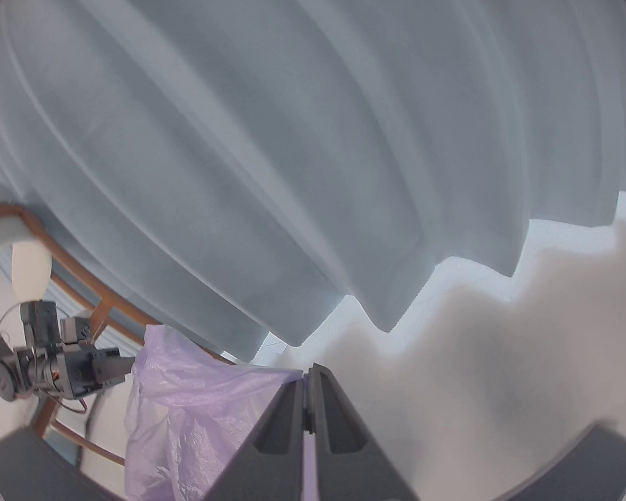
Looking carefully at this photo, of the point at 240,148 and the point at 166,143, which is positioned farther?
the point at 166,143

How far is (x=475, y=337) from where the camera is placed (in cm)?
24.6

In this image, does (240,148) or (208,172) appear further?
(208,172)

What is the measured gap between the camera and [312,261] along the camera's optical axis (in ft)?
1.242

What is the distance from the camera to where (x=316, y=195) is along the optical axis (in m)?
0.204

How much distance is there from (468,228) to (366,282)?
178 mm

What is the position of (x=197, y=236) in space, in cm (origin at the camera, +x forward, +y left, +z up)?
(28.3, 17.3, 2.3)

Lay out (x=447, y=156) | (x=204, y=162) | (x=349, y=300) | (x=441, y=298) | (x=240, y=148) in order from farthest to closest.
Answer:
(x=349, y=300) → (x=441, y=298) → (x=204, y=162) → (x=447, y=156) → (x=240, y=148)

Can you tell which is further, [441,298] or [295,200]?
[441,298]

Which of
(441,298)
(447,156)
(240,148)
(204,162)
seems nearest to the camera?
(240,148)

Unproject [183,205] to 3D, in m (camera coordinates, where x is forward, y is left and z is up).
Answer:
(0.265, 0.186, 0.067)

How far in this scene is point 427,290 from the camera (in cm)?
35.1

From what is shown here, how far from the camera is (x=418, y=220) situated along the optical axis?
294 mm

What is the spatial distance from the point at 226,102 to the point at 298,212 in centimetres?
12.0

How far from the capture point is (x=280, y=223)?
0.336 m

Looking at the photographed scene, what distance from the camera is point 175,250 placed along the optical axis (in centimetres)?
27.5

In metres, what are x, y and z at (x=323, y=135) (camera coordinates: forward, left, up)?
(0.197, -0.011, 0.118)

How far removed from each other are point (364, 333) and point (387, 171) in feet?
0.972

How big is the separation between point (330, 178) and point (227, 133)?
0.356 ft

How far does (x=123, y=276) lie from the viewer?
323 mm

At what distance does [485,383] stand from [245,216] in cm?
42.5

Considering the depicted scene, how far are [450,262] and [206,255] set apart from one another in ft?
1.390

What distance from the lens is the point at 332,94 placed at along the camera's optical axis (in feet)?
0.616
